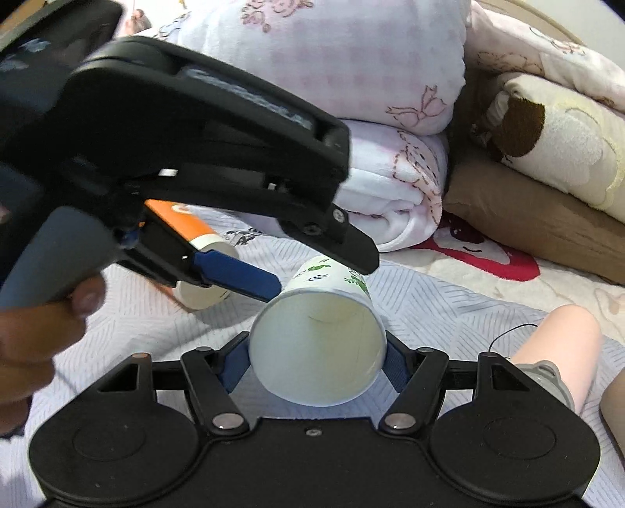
### which one is more distant the surface at (401, 51) or the surface at (521, 97)
surface at (521, 97)

### which one is more distant the surface at (297, 400) or the surface at (196, 319)
surface at (196, 319)

### which one is more distant the surface at (301, 74) or the surface at (351, 365)
surface at (301, 74)

### At what distance from the camera does the surface at (409, 115) appear (m)? Leave out the unit.
0.257

### Please give distance of the surface at (351, 365) from the surface at (521, 97). [m] Leave out the unit.
0.349

